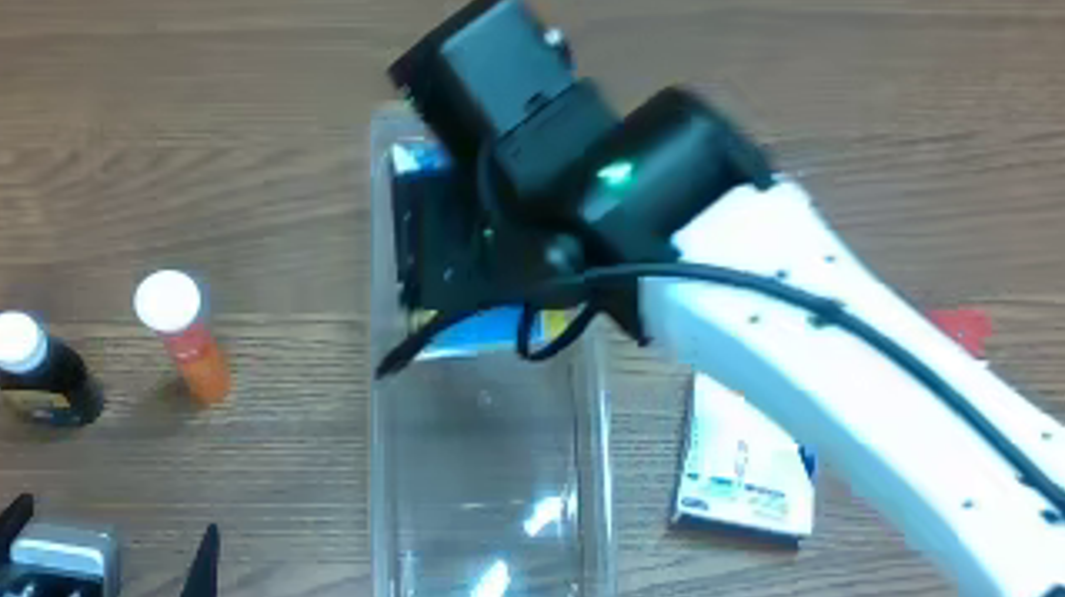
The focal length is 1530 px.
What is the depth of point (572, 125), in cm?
59.8
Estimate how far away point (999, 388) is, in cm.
47.9
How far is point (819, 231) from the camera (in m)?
0.52
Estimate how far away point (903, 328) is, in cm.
49.5
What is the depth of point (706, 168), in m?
0.54
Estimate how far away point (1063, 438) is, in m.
0.47
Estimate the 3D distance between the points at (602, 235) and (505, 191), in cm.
13.8
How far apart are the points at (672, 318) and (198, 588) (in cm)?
30.4
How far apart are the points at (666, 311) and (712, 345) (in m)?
0.02
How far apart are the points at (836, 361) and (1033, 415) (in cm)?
6.2
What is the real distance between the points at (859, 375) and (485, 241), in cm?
23.3
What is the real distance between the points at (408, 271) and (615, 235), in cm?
22.1
